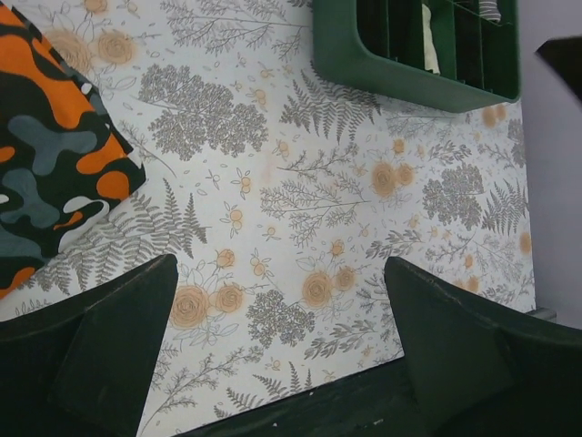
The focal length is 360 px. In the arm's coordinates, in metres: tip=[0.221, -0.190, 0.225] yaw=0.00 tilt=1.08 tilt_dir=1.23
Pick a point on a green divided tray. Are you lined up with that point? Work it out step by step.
Green divided tray: pixel (376, 66)
Going straight down, the gripper lands at: (161, 261)
Error right in the image: about 0.189 m
Error up in the image: about 0.203 m
Image right, in the arm's axes = (cos(yaw), sin(yaw)) = (cos(0.00), sin(0.00)) = (1.000, 0.000)
Image up, in the arm's axes = (-sin(yaw), cos(yaw)) = (0.000, 1.000)
Move = error right * image right + error up * image up = 0.189 * (1.000, 0.000) + 0.203 * (0.000, 1.000) = (0.189, 0.203) m
New position = tip + move = (0.221, -0.190) + (0.189, 0.203) = (0.410, 0.013) m
Length of the move = sqrt(0.189^2 + 0.203^2) = 0.277 m
Lined up (within 0.02 m)? 0.277 >= 0.02, so no
